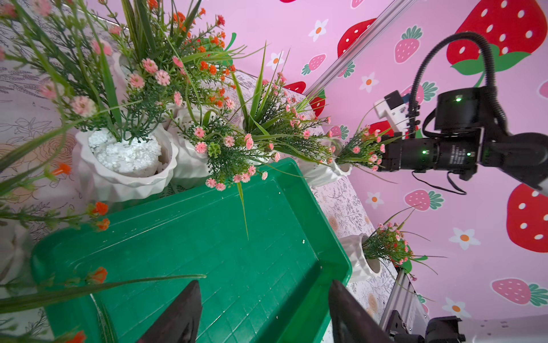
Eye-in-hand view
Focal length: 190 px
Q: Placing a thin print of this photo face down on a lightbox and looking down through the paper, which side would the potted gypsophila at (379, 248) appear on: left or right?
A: left
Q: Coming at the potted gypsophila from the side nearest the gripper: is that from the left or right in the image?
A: left
